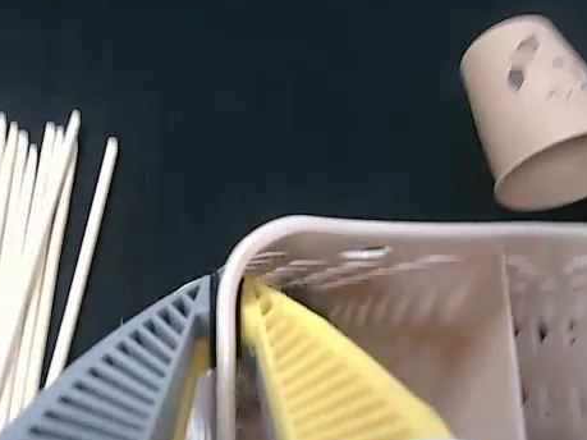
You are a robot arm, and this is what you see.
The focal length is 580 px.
Q1. Measured from the camera, is point (124, 215) farther than point (73, 435)?
A1. yes

Q2. Estimate the distance between the camera and point (51, 400). A rough figure will do. Write numbers in words.
A2. nine centimetres

Q3. From this vantage point, how far off is point (37, 47)? A rough figure will do. Write numbers in words.
A3. thirty-two centimetres

Q4. What's the camera depth reading for point (58, 165)? A rough figure will do. Write numbers in words.
A4. thirty centimetres

Q5. What's the length of the vector from point (31, 65) to point (241, 170)? A rough figure will do. Write numbers in words.
A5. fourteen centimetres

Q6. How much is the distance from point (37, 47) to point (51, 400)? A rough figure will do. Write numbers in words.
A6. twenty-nine centimetres

Q7. depth from camera for point (241, 170)
A rough figure will do. Write numbers in words.
A7. thirty-one centimetres

Q8. Work out how far point (31, 65) is from the camera's viewpoint. A rough figure will do. Write numbers in words.
A8. thirty-two centimetres

